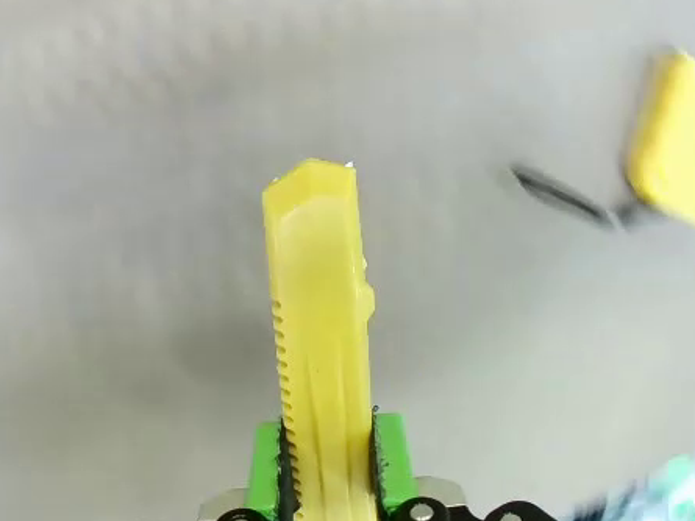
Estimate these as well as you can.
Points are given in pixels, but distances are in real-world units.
A straight line from pixel (519,113) to pixel (453,437) would be 14.3 centimeters long.
The segment joining pixel (595,78) and pixel (662,378) has a length of 15.2 centimeters.
Relative to the camera, pixel (519,113) sits at a depth of 19.8 centimeters.
